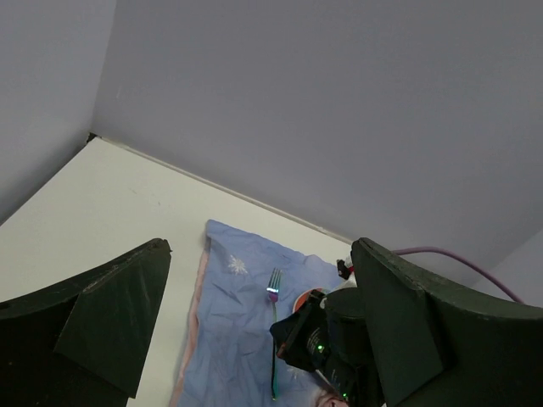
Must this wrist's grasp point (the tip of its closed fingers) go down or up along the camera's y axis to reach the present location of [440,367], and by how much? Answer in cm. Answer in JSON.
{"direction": "down", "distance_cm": 1.9}

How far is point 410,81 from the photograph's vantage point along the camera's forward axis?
69.3 cm

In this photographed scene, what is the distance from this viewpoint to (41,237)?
0.479 m

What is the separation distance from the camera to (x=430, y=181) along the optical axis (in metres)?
0.838

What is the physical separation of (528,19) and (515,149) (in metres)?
0.286

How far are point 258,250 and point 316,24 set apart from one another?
458 millimetres

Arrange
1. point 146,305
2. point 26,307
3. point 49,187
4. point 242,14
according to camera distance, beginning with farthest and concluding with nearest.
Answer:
point 242,14, point 49,187, point 146,305, point 26,307

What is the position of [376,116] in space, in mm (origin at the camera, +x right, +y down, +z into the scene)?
(229, -205, 738)

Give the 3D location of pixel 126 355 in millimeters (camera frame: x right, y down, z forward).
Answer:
(-48, 48, 108)

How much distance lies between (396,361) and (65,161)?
772mm

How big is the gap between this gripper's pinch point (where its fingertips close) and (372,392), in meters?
0.270

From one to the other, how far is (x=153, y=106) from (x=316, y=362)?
0.613m

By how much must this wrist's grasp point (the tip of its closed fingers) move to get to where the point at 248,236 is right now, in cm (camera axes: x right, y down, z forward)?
(-4.9, 4.3, 56.1)

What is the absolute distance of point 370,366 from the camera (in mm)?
326

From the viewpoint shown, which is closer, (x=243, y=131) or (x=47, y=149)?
(x=47, y=149)

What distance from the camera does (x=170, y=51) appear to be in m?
0.657

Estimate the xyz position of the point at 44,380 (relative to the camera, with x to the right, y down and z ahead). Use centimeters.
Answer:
(-4.9, 3.7, 7.1)

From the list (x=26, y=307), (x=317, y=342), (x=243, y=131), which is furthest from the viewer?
(x=243, y=131)

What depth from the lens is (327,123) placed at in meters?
0.747

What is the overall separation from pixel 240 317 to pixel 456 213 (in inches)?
26.76

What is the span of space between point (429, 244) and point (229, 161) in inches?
24.59

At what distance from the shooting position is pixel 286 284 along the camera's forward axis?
25.23 inches

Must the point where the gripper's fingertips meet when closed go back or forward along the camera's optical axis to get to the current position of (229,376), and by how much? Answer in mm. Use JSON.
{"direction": "forward", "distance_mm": 303}

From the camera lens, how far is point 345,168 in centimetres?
81.5

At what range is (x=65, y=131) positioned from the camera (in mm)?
629

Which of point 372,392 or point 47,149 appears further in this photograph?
point 47,149

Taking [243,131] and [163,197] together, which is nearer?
[163,197]
